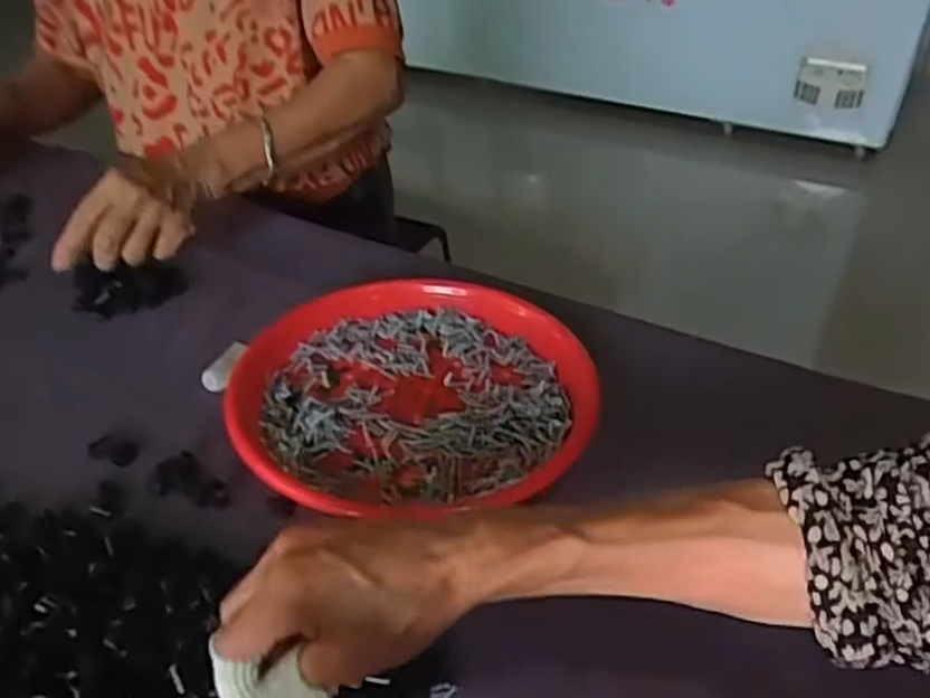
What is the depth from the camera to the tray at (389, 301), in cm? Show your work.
Edge pixels: (224, 397), (599, 397)
Real size across the line of sight ≈ 25.6 cm
Apparent size = 599 - 224 = 375 px
Focal length ≈ 810 px
Distance from the camera = focal length · real size / apparent size = 810 · 25.6 / 375 = 55.3 cm
